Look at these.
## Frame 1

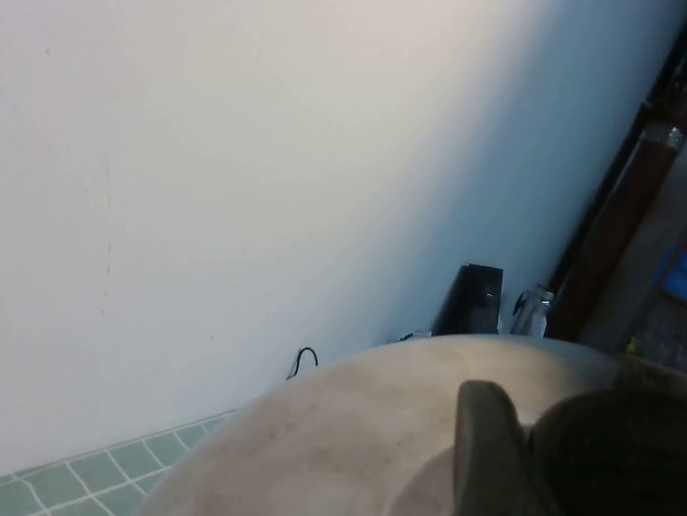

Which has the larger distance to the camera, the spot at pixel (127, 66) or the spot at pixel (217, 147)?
The spot at pixel (217, 147)
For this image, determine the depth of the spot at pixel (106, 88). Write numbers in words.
Forty centimetres
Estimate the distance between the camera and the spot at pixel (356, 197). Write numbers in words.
Sixty-four centimetres
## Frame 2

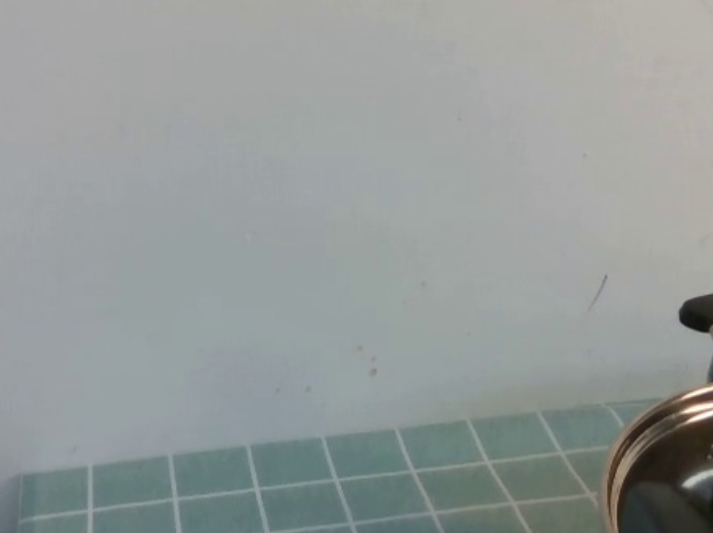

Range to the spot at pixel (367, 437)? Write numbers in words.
Sixty-five centimetres
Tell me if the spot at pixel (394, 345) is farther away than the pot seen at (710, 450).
Yes
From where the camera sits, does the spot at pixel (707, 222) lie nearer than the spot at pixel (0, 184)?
No
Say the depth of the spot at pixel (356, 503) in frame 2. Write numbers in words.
Fifty-nine centimetres
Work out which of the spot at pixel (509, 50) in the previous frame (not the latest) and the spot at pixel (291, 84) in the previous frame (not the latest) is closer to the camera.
The spot at pixel (291, 84) in the previous frame (not the latest)
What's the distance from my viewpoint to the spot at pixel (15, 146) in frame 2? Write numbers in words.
Fifty-one centimetres
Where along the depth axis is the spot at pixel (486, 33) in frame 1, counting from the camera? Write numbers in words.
Sixty-seven centimetres
